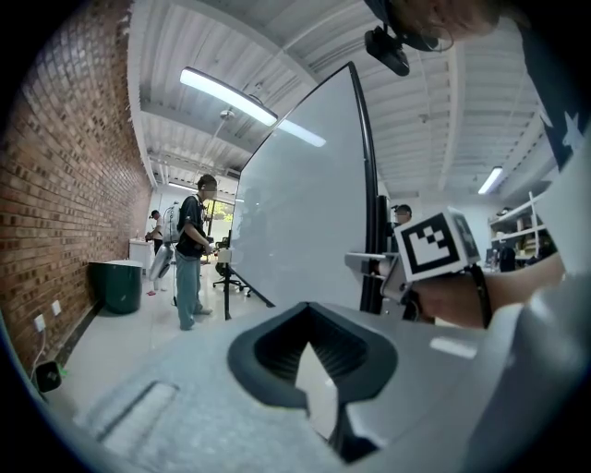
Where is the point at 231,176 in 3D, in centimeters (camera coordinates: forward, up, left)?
(263.4, 122.1, 141.4)

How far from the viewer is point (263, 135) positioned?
1.818 m

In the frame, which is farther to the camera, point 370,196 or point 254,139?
point 254,139

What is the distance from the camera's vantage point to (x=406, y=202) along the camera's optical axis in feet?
9.917

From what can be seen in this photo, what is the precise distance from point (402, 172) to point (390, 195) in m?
1.190

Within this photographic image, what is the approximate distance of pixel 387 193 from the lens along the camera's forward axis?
3117mm

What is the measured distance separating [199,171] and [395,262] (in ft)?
11.479

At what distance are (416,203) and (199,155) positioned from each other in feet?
16.462

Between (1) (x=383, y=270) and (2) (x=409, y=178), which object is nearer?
(1) (x=383, y=270)

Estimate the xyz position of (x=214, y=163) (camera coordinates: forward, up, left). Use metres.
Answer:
(2.506, 1.531, 1.785)

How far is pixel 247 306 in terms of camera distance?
1825 millimetres

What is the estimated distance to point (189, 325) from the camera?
0.981 m

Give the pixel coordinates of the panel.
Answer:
[295, 213]

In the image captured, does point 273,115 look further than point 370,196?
Yes

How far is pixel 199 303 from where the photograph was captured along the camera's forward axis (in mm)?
1338

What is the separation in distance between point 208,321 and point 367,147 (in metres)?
1.899

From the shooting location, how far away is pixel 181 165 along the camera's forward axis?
7.266 feet

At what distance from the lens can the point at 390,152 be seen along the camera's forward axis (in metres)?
1.841
